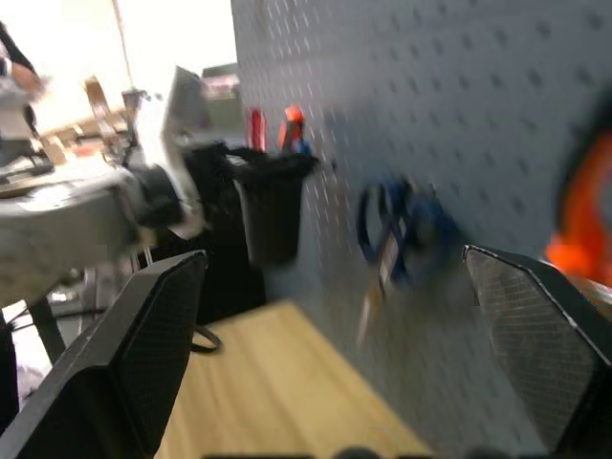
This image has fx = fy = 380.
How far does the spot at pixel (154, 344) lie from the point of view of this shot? 0.072m
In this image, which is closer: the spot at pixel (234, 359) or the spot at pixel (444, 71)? the spot at pixel (444, 71)
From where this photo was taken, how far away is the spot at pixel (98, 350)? 0.063m
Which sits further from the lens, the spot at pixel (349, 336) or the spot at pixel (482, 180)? the spot at pixel (349, 336)
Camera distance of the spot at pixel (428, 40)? 0.255m
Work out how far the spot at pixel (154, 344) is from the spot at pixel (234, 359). 0.499m
